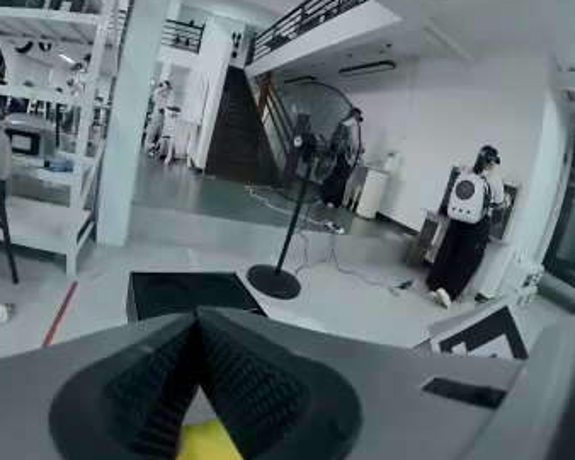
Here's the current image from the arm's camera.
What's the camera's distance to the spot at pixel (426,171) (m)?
around 3.665 m
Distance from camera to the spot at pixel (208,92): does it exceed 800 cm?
nope
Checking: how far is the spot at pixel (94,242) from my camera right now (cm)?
around 158.6 cm
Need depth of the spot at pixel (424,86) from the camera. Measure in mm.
around 3562 mm
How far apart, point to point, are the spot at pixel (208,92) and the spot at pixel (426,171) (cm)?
around 357.9 cm
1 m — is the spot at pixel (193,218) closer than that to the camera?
nope
